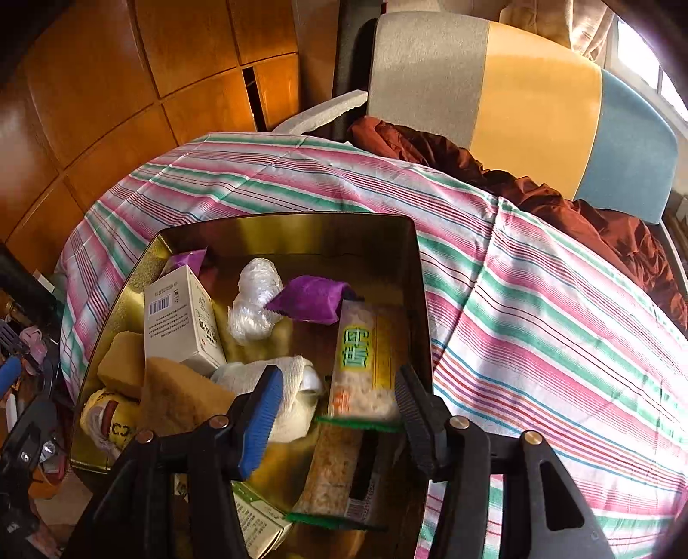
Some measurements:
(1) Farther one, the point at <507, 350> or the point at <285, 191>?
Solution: the point at <285, 191>
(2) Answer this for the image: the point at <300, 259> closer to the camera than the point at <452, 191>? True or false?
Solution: true
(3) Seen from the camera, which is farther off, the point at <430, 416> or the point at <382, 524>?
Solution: the point at <382, 524>
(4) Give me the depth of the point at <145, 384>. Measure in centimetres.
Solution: roughly 12.3 cm
